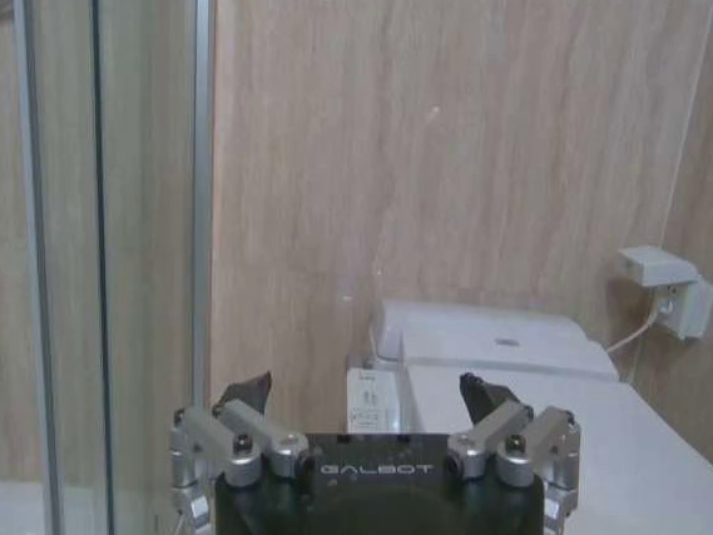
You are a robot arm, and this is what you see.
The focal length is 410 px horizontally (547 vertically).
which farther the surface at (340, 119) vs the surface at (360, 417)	the surface at (340, 119)
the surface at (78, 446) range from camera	51.3 centimeters
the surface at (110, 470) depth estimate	54.0 centimeters
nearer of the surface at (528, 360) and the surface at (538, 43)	the surface at (528, 360)
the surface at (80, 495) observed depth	51.7 centimeters
